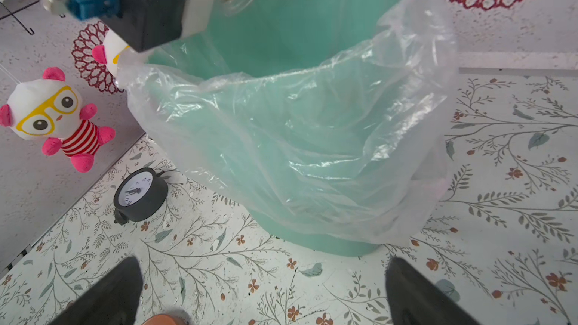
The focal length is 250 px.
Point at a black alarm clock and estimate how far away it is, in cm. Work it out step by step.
Position in the image: (141, 193)
Edges: (115, 221), (159, 176)
Apparent size = sqrt((159 - 115)^2 + (221 - 176)^2) = 63 px
Physical size: about 11.6 cm
Depth = focal length * physical size / apparent size = 250 * 11.6 / 63 = 46.0 cm
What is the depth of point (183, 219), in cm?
42.8
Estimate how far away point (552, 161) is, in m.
0.30
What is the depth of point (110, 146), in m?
0.67
